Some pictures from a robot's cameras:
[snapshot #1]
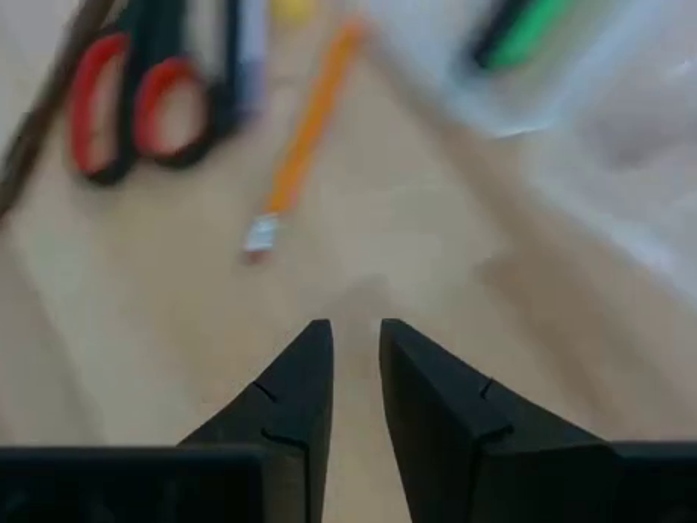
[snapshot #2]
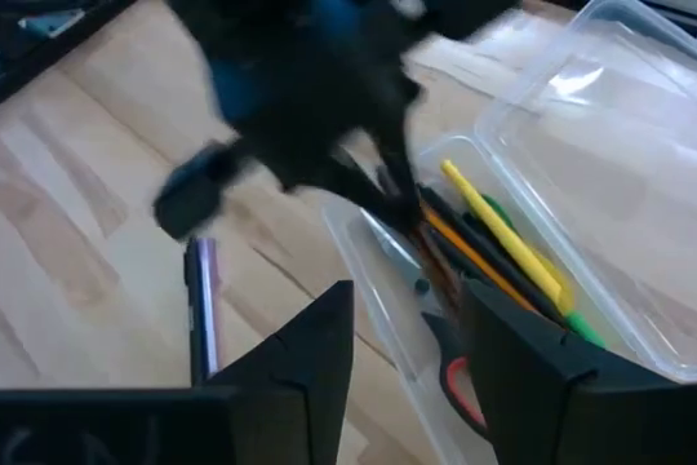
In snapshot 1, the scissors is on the left.
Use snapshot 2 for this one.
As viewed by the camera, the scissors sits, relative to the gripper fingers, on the right.
